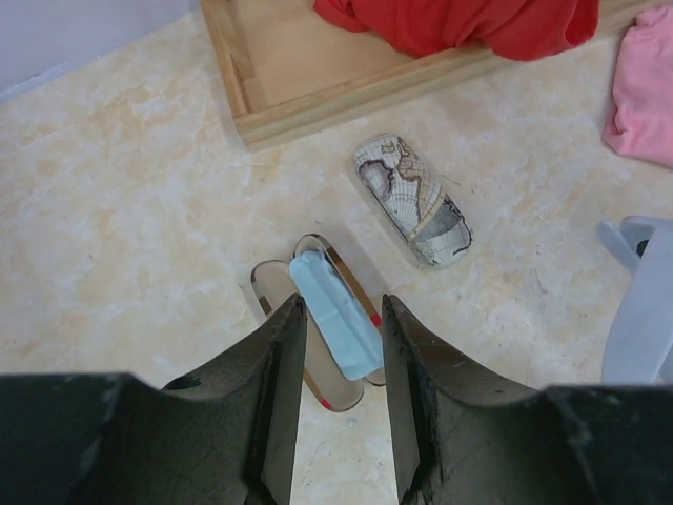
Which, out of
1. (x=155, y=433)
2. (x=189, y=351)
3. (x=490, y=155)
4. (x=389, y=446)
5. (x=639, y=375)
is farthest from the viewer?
(x=490, y=155)

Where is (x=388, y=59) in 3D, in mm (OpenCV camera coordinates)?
(56, -231, 487)

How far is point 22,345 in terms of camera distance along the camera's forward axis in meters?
0.433

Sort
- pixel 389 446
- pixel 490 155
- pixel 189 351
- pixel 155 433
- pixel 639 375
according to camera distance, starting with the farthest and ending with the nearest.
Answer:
1. pixel 490 155
2. pixel 189 351
3. pixel 389 446
4. pixel 639 375
5. pixel 155 433

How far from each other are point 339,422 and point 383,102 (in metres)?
0.342

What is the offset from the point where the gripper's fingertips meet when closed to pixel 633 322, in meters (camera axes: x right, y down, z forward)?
(0.096, 0.004, -0.014)

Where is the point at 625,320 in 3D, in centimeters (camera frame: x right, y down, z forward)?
(9.5, 2.2, 13.6)

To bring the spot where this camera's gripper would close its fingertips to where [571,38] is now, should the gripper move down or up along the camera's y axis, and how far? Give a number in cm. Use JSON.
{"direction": "up", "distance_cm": 19.1}

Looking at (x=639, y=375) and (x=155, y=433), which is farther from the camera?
(x=639, y=375)

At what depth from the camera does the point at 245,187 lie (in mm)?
462

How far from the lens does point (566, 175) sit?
17.43 inches

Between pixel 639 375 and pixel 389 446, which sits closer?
pixel 639 375

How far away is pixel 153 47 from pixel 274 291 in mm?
372

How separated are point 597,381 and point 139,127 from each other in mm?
570

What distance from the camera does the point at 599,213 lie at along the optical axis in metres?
0.430

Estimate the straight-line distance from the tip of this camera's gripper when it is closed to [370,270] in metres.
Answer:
0.282

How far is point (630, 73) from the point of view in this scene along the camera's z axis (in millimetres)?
452

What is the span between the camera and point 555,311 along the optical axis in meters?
0.408

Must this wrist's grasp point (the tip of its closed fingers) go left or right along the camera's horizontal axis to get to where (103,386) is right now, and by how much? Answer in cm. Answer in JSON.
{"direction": "left", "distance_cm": 2.1}

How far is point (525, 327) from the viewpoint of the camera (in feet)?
1.333

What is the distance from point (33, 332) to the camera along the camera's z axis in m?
0.436

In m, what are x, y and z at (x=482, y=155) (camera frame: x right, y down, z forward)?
(0.156, -0.109, 0.455)

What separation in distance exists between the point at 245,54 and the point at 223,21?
54 mm

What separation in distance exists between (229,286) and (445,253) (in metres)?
0.225

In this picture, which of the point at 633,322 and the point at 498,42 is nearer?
the point at 633,322

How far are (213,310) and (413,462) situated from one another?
14.95 inches

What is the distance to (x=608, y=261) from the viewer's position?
0.417 meters
